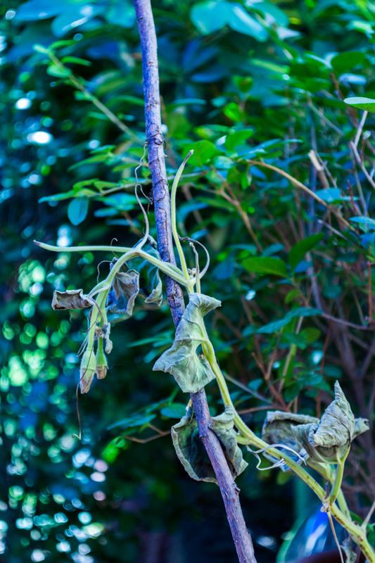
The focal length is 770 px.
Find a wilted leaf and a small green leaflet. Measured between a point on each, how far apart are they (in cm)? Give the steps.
Wilted leaf: at (188, 347), depth ≈ 48.4 cm
Small green leaflet: at (288, 319), depth ≈ 68.1 cm
Offset across the image ≈ 8.9 cm
Depth offset = 68.1 - 48.4 = 19.7 cm
Distance = √(offset across the image² + depth offset²) = √(8.9² + 19.7²) = 21.6 cm
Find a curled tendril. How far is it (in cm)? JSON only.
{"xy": [140, 203], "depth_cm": 52.9}
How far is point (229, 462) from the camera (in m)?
0.509
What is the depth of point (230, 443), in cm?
49.9
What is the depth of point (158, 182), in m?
0.532
